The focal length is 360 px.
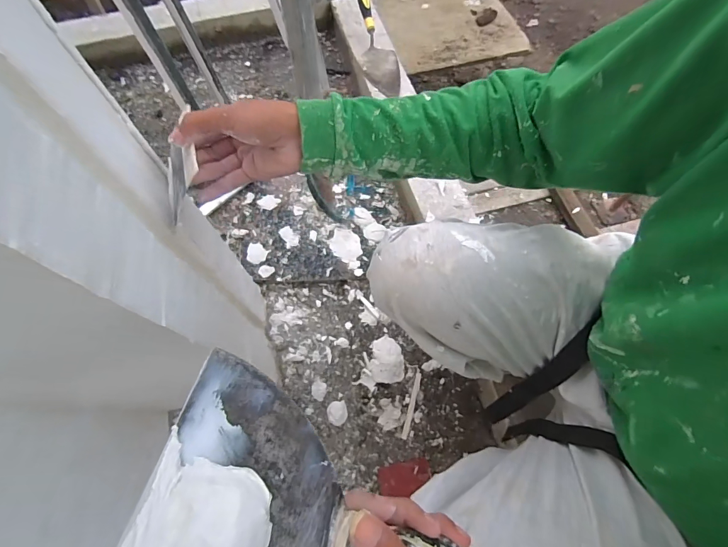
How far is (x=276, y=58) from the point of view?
1.106m

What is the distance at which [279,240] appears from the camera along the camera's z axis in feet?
2.760

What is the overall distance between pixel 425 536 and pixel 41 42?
1.339 ft

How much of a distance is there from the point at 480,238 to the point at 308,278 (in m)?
0.548

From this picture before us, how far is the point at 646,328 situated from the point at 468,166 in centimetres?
20.6

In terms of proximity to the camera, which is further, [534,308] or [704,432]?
[534,308]

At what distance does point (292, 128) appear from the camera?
0.317m

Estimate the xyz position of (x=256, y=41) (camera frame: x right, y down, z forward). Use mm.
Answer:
(-333, -717, 1115)

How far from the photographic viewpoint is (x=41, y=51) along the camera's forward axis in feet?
0.804

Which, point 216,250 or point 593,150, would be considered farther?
point 216,250

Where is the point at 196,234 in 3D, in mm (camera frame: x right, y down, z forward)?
(-210, -49, 450)

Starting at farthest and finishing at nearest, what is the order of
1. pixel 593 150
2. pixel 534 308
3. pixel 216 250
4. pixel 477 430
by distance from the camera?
pixel 477 430, pixel 216 250, pixel 534 308, pixel 593 150

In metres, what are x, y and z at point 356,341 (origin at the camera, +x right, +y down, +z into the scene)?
(-0.018, 0.153, 0.811)

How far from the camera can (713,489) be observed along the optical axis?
25.8 cm

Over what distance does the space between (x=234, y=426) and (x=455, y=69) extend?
1.995 m

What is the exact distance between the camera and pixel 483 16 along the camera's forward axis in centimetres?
188.8

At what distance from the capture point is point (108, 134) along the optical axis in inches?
11.87

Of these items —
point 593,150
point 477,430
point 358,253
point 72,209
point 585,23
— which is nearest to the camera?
point 72,209

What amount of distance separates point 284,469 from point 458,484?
22.9cm

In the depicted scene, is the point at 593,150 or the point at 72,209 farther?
the point at 593,150

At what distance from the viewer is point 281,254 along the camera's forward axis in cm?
82.9

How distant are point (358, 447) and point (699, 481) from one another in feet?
1.987

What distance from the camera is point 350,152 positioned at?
1.091 ft
